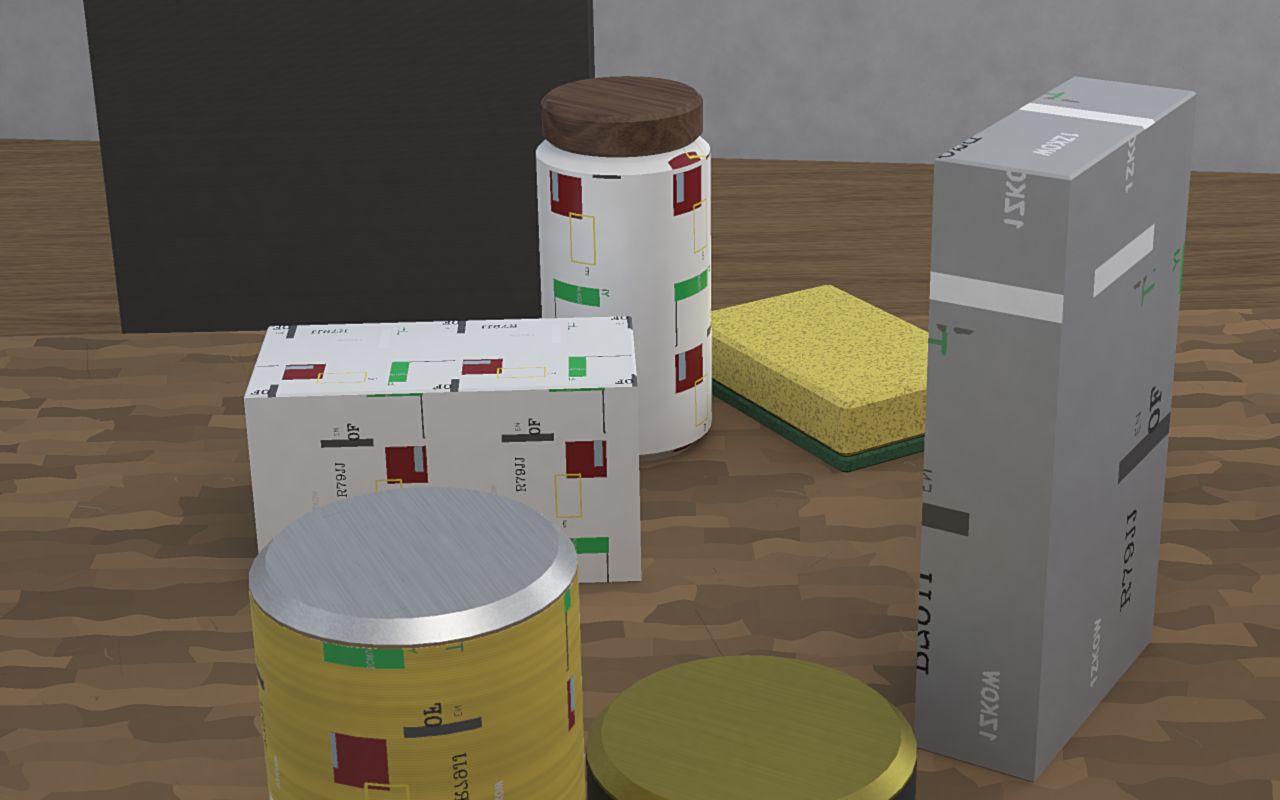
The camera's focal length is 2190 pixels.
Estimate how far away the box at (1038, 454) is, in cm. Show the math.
Real span: about 19.3 cm
Endpoints: (1012, 775), (1069, 79)
Apparent span = sqrt((1069 - 1012)^2 + (775 - 79)^2) = 698 px
Depth = focal length * real span / apparent span = 2190 * 19.3 / 698 = 60.6 cm
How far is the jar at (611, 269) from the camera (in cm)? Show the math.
Real span: about 6.1 cm
Endpoints: (540, 271), (710, 267)
Apparent span = sqrt((710 - 540)^2 + (271 - 267)^2) = 170 px
Depth = focal length * real span / apparent span = 2190 * 6.1 / 170 = 78.6 cm
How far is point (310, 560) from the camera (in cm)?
48.9
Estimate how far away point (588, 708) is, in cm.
64.1
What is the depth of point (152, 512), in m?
0.769
